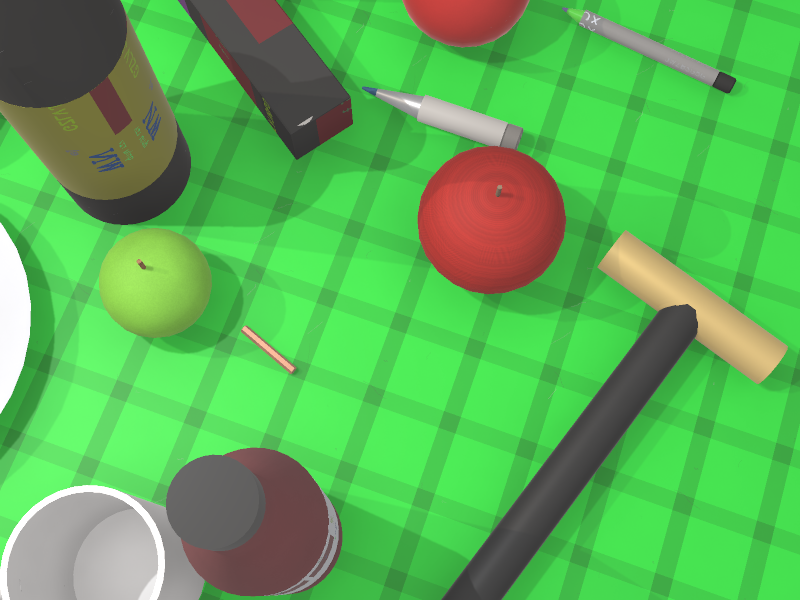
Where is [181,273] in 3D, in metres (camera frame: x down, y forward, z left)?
(-0.014, 0.530, 0.117)

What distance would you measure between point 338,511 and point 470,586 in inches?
3.31

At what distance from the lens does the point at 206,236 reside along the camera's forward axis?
23.23 inches

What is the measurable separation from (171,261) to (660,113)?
1.016 ft

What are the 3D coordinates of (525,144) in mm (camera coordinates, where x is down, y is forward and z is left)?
(-95, 608, -77)

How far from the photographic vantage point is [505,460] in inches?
21.81

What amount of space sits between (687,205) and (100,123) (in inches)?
13.37

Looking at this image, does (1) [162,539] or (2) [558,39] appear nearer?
(1) [162,539]

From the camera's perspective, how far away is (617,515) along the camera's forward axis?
0.546 m

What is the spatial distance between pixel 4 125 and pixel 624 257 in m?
0.382

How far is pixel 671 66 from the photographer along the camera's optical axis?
61.7 cm

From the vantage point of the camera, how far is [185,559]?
0.487 meters

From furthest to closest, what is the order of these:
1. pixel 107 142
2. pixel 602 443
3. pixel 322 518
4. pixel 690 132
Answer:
pixel 690 132 > pixel 602 443 > pixel 107 142 > pixel 322 518

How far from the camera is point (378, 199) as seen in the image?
23.51 inches

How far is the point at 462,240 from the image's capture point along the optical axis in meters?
0.520

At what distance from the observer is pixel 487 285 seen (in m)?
0.535

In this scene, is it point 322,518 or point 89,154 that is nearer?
point 322,518
